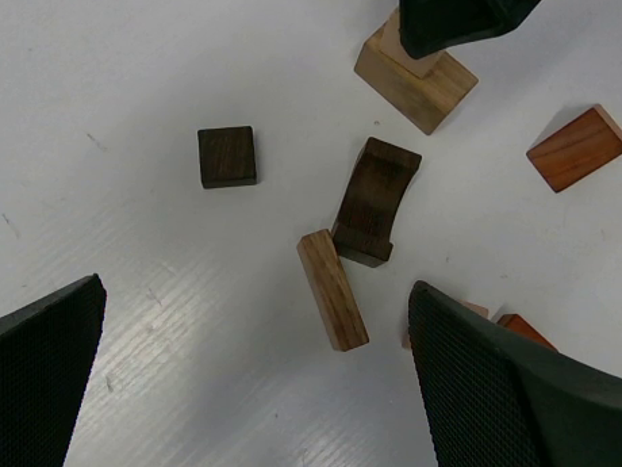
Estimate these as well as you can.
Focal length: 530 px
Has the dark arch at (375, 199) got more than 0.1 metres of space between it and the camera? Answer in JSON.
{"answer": true}
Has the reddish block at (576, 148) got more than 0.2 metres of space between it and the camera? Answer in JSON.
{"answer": true}
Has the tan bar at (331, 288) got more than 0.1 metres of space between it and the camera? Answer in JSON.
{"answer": true}
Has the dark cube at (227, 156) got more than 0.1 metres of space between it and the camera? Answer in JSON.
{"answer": true}
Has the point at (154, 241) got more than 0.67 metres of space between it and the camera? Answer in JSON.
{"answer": false}
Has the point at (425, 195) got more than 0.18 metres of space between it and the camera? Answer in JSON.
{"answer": true}
